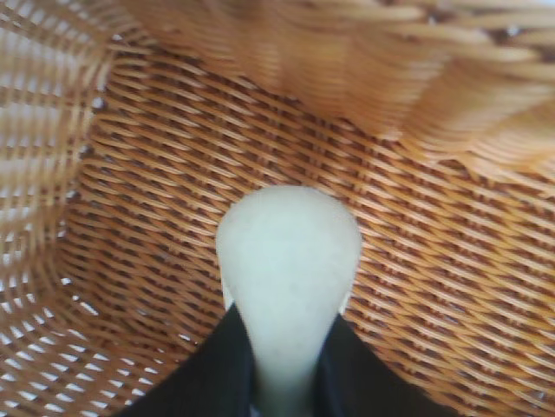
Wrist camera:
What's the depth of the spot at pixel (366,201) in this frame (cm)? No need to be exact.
In camera coordinates, the spot at pixel (366,201) has a depth of 18cm.
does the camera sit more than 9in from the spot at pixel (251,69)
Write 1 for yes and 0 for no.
0
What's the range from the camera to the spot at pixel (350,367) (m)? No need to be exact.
The z-distance from the camera to the spot at pixel (350,367) is 0.08m.
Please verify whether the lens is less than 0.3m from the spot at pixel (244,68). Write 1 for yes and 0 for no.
1
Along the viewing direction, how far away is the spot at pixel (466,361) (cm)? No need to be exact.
In this image, the depth of the spot at pixel (466,361) is roughly 18cm.
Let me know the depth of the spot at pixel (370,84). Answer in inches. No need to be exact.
The spot at pixel (370,84) lies at roughly 5in from the camera.
